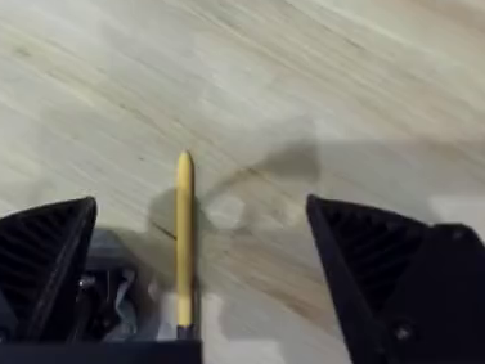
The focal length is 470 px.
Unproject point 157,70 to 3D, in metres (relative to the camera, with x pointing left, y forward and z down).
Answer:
(0.060, 0.324, -0.079)

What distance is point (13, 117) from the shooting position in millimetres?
331

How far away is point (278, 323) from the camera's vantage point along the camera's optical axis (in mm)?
313

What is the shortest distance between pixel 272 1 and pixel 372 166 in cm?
12.9

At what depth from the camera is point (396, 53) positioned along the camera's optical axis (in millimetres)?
312

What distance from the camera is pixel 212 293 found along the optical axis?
1.039ft

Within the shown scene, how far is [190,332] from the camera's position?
311 mm

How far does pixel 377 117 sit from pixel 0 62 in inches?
10.68

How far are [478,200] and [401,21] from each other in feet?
0.40

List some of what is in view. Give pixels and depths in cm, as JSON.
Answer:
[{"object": "yellow pen", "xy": [185, 248], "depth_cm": 31.2}]

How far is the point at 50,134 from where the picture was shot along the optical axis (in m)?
0.33

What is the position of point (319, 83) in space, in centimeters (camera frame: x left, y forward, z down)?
(-5.0, 31.5, -6.5)

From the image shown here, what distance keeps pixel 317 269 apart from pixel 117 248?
13.3 centimetres

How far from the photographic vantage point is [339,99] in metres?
0.31

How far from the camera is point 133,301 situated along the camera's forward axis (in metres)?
0.31
